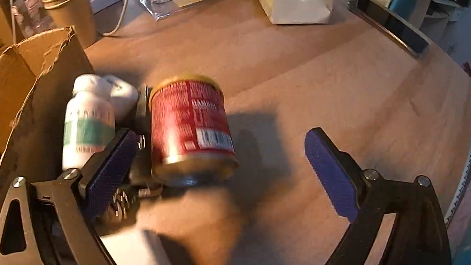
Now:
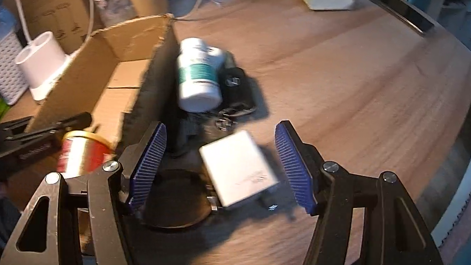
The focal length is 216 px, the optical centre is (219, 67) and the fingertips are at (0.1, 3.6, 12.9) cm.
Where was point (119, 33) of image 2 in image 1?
[31, 49]
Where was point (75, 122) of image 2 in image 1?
out of view
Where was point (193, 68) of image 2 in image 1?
[78, 126]
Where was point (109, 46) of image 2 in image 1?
[25, 63]
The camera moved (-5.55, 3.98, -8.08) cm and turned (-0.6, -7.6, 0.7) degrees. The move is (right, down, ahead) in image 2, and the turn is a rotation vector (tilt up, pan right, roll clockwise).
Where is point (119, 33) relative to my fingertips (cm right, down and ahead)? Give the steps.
In image 1: (31, 49)
Lens distortion: too large to triangulate
Depth by eye: about 28.2 cm
Right of the camera: about -14.4 cm
Down from the camera: about -4.9 cm
Offset = (right, down, depth) - fingertips = (-14.4, -4.9, 28.2) - (0.1, 3.6, 12.9) = (-14.5, -8.5, 15.3) cm
Is that point where the fingertips would close? no
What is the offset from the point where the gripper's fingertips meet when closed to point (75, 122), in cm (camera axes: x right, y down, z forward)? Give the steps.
In image 1: out of view, so can't triangulate
Depth by eye: about 19.4 cm
Right of the camera: about -16.1 cm
Down from the camera: about 6.1 cm
Offset = (right, down, depth) - fingertips = (-16.1, 6.1, 19.4) - (0.1, 3.6, 12.9) = (-16.2, 2.5, 6.5) cm
Is that point where the fingertips would close? no
